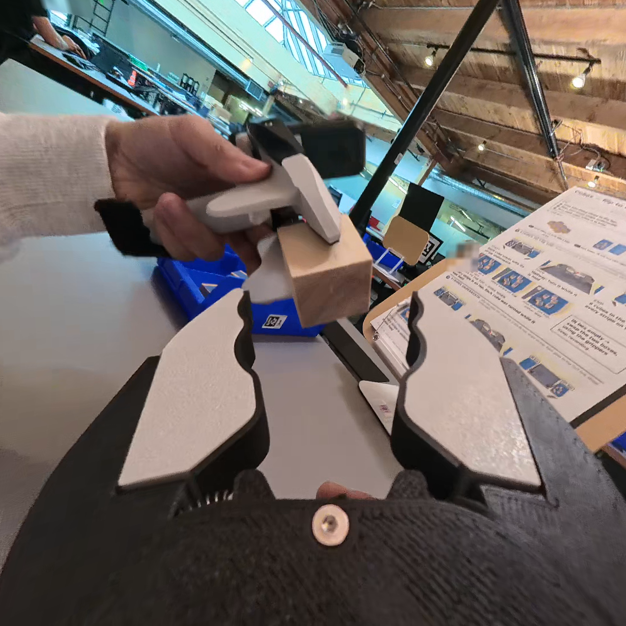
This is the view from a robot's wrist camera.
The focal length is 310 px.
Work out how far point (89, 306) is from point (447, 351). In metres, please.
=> 0.423 metres
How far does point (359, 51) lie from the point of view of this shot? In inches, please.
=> 181.8 inches
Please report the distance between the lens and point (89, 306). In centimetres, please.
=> 38.5 centimetres
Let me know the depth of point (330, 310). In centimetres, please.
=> 15.6 centimetres
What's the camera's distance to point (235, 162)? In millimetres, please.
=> 172 millimetres
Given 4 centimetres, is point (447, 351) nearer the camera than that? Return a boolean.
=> false
